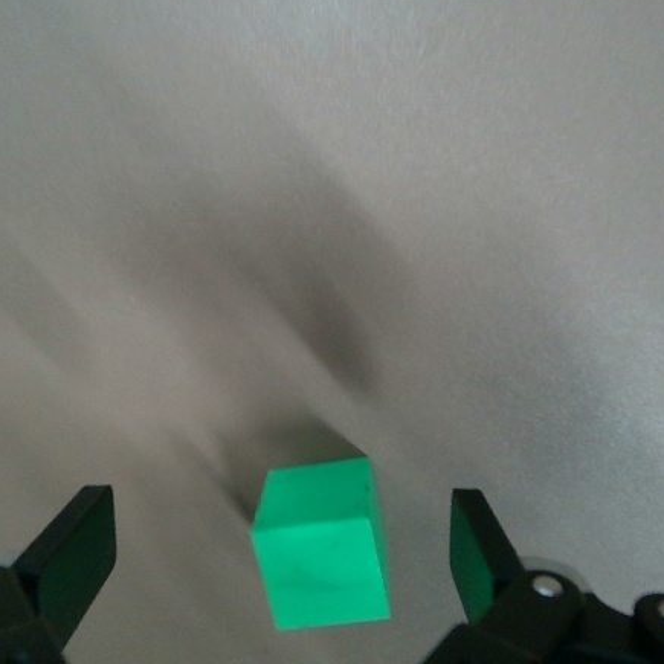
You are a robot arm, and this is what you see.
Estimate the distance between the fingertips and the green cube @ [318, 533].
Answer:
That's about 2.1cm.
